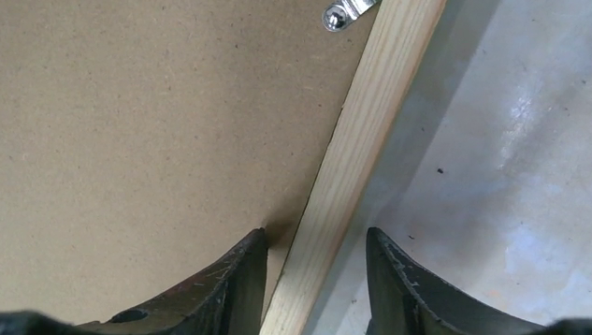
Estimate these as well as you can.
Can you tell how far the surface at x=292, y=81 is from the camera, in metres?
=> 0.128 metres.
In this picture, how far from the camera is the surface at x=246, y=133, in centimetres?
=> 13.9 centimetres.
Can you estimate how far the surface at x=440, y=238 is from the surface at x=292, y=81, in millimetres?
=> 74 millimetres.
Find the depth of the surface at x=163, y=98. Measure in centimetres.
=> 14.6 centimetres.
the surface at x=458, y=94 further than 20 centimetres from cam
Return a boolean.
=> False
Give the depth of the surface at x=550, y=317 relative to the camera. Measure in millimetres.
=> 135 millimetres.
